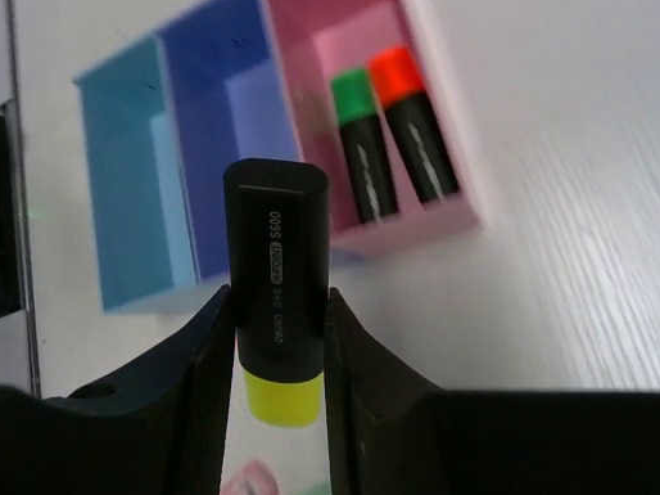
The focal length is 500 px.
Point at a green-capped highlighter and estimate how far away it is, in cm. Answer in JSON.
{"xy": [360, 144], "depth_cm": 30.4}
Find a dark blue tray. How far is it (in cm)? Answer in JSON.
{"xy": [224, 80], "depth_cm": 37.4}
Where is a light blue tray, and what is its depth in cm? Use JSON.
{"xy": [123, 170], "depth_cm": 36.0}
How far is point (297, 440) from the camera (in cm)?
31.7
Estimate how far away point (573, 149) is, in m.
0.268
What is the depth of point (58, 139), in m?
0.458
